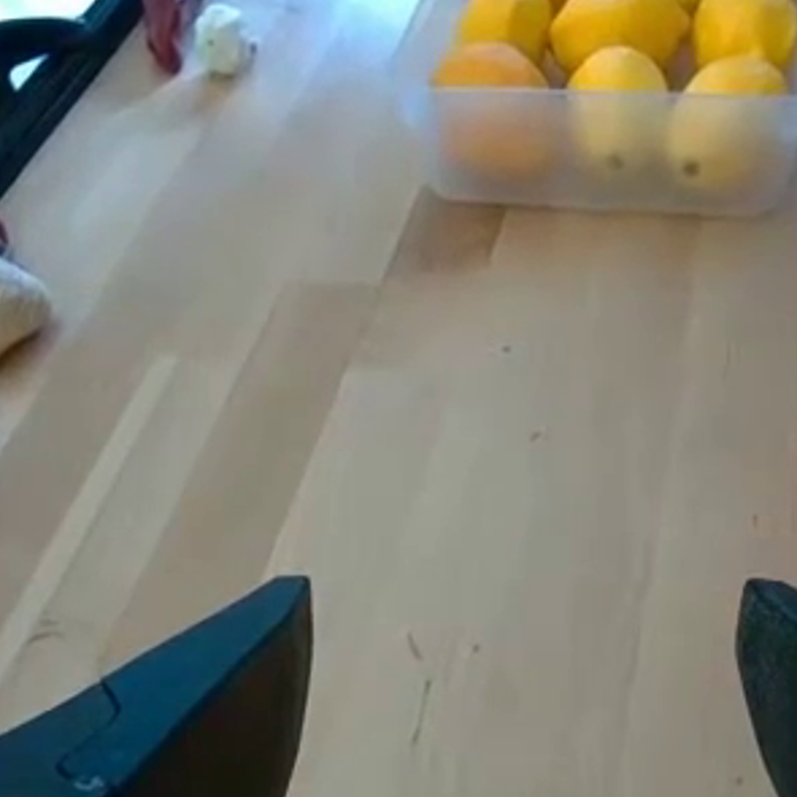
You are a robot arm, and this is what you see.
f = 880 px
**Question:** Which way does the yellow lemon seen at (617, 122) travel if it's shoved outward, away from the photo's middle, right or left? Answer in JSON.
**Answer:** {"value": "right"}

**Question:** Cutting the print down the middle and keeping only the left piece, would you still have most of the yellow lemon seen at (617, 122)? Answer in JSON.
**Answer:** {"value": "no"}

